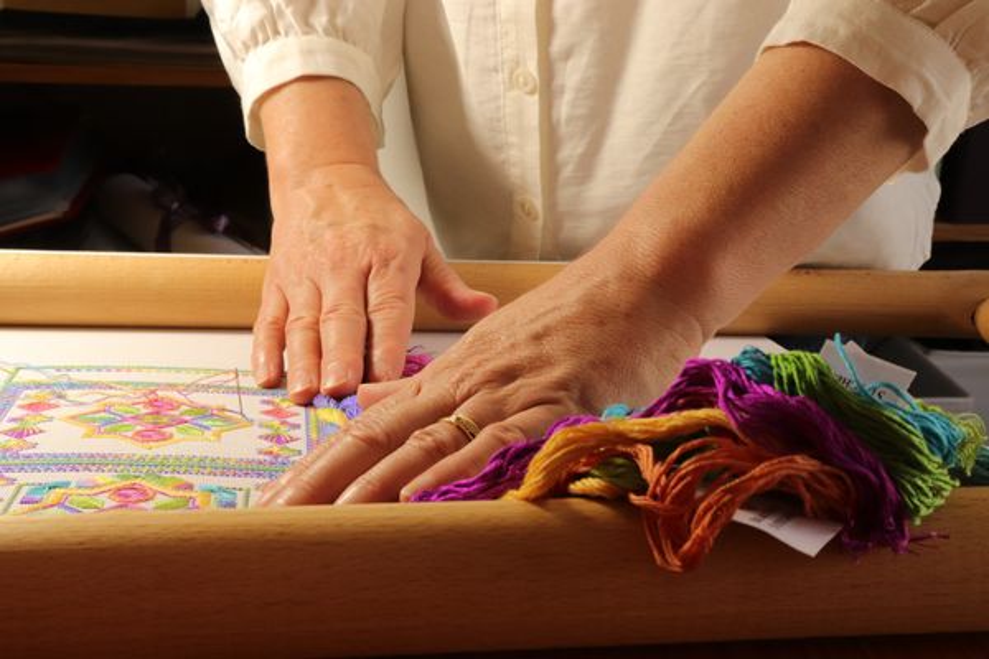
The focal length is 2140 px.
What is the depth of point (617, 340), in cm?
106.0
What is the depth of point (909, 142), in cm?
113.5
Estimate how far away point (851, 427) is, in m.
0.910
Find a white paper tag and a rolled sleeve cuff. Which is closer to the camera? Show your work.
White paper tag: pixel (787, 524), depth ~ 88.0 cm
Rolled sleeve cuff: pixel (302, 65), depth ~ 135.3 cm
Depths: 88.0 < 135.3
Closer: white paper tag
